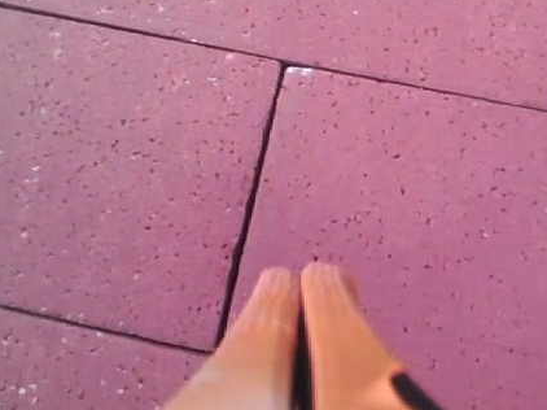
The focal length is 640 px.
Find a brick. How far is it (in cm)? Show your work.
Pixel: (82, 157)
Endpoints: (26, 308), (87, 27)
Size in pixels = √((87 − 26)² + (308 − 27)²) = 288 px
Real size ≈ 11.8 cm
Depth = focal length × real size / size in pixels = 640 × 11.8 / 288 = 26.2 cm
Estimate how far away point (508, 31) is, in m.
0.26
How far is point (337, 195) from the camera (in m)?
0.25
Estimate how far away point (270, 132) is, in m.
0.26
